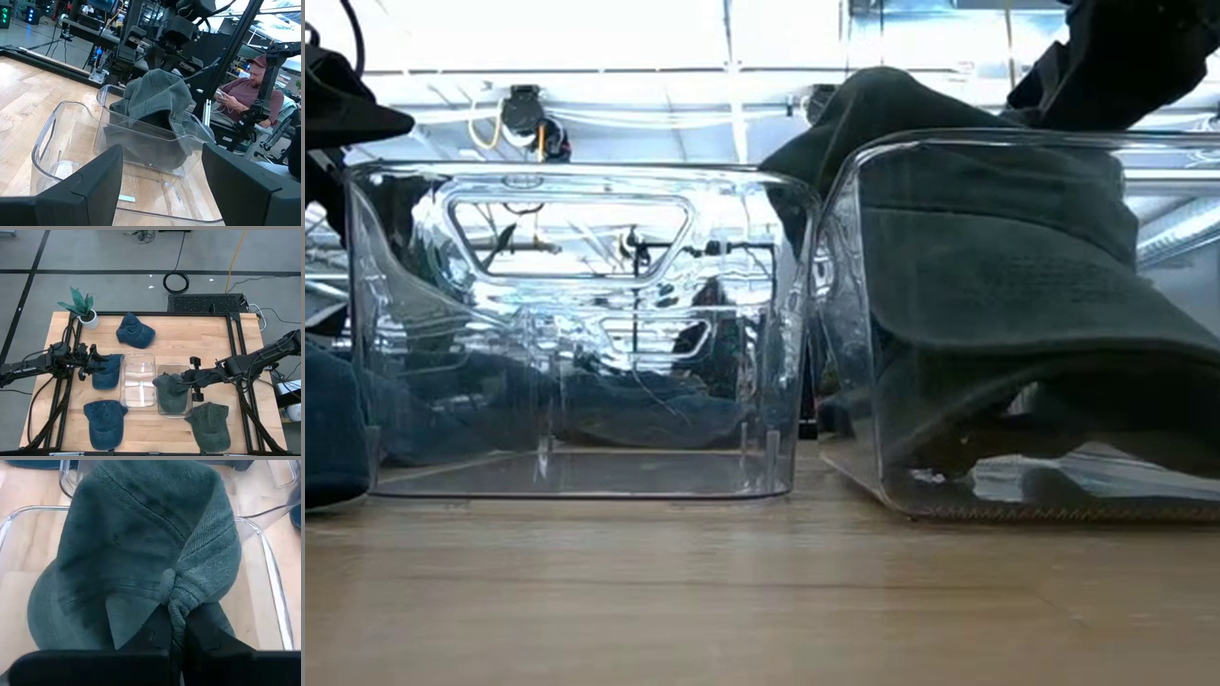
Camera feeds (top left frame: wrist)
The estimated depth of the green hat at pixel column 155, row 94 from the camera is 35.8 centimetres.
